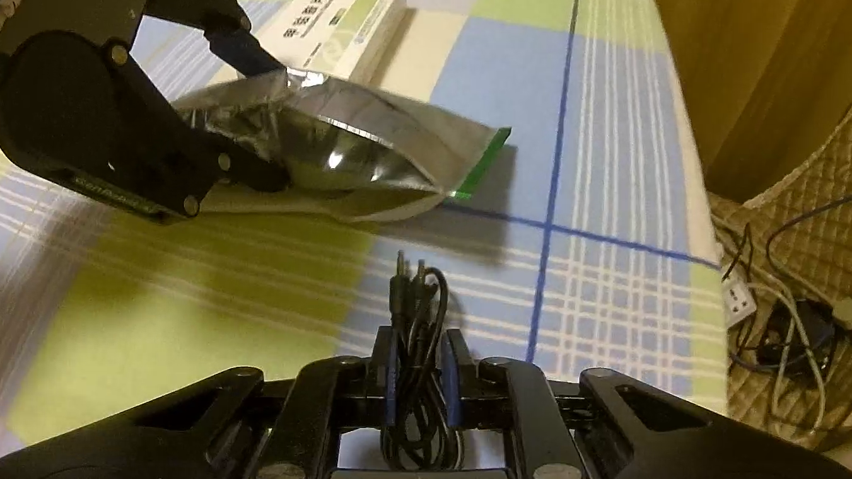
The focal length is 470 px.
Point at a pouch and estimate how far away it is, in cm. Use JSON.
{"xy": [350, 144], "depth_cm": 18.3}
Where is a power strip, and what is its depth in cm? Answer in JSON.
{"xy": [741, 295], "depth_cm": 50.6}
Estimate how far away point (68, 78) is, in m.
0.11
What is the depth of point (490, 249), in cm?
20.9
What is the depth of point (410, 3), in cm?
33.0
